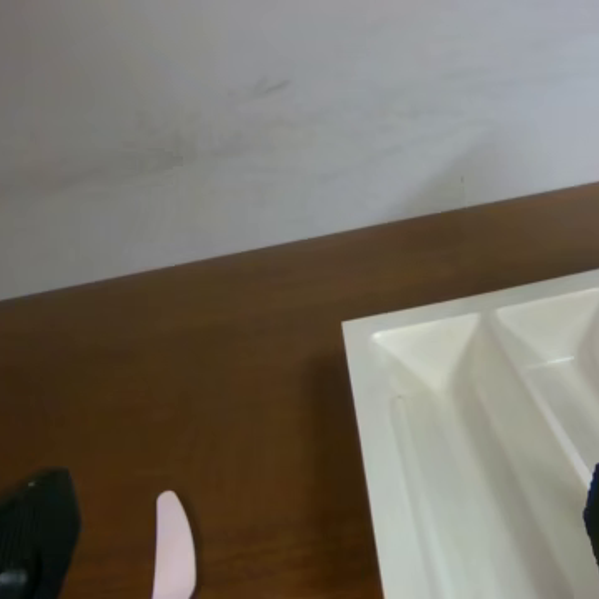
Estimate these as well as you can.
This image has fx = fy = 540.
Query: Could you estimate how far the pale plastic knife @ (173,564) is from the fingertips of the gripper?
Result: 23.2 centimetres
